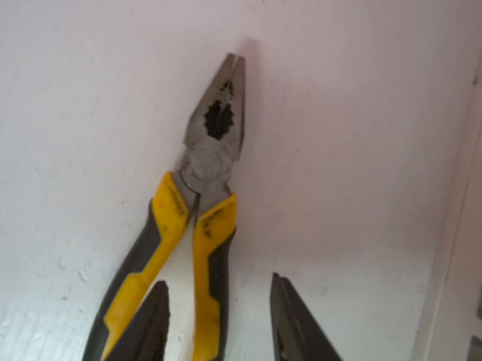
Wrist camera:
how far is the yellow-and-black pliers @ (210,166) in front of gripper along the direction its pointing Answer: 31 millimeters
Move the end effector until it points at the yellow-and-black pliers @ (210,166) — how far in each direction, sideways and vertical? Answer: left by 8 millimeters, up by 30 millimeters
